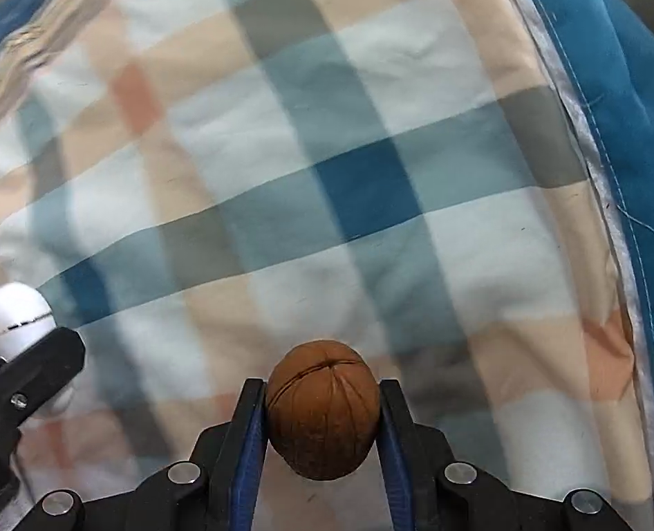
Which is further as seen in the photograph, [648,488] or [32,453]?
[32,453]

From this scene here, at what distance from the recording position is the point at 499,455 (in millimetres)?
140

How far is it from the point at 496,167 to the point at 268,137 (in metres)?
0.081

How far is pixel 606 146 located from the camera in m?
0.112

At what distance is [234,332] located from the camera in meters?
0.162

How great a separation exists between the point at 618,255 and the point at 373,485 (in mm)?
126

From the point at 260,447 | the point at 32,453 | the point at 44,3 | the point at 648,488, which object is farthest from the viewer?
the point at 32,453

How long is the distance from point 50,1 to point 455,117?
0.226m

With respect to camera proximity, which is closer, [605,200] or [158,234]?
[605,200]

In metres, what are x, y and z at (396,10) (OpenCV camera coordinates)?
(0.024, -0.088, 0.126)

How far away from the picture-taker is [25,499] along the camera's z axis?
20.9 cm

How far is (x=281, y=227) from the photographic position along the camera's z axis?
0.504 ft

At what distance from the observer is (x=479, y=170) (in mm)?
131

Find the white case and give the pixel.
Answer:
[18, 321]

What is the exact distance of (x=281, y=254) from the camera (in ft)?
0.507

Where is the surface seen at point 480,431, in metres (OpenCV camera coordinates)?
(0.057, 0.061, 0.142)

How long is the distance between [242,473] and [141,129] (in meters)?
0.148

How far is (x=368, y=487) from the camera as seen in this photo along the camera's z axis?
0.508ft

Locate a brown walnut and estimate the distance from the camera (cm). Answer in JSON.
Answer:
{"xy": [322, 408], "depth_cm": 10.0}
